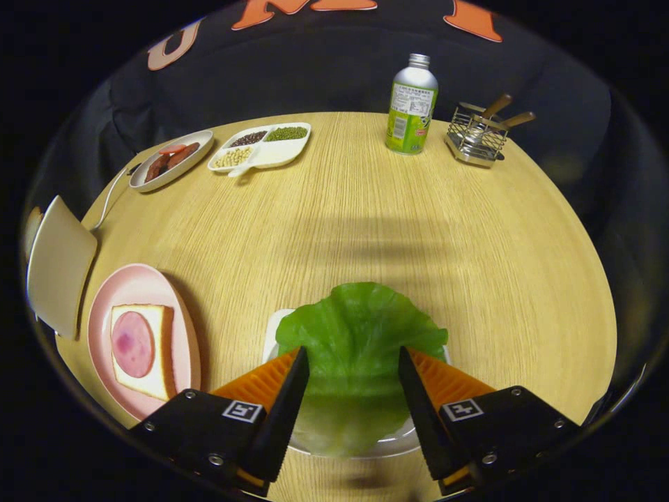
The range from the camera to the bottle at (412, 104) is 23 centimeters.
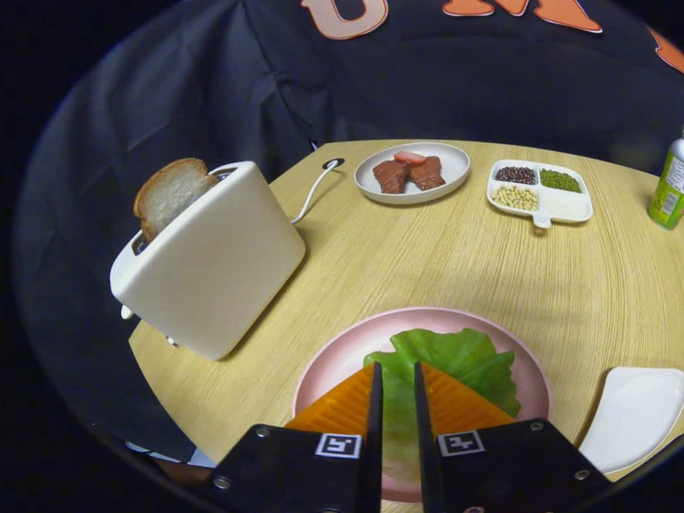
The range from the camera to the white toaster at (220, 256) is 26 centimeters.
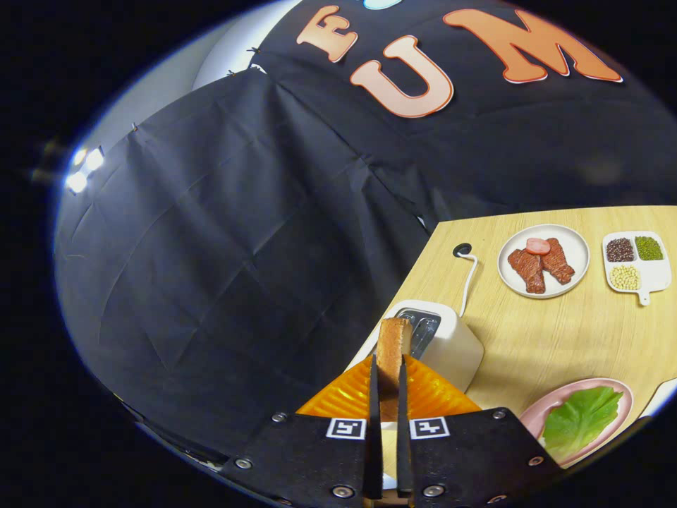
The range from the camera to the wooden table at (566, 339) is 21 centimeters.
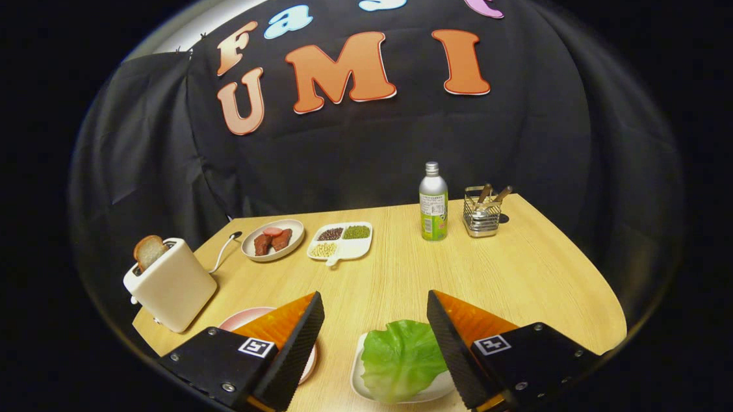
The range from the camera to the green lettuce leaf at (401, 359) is 20 centimeters.
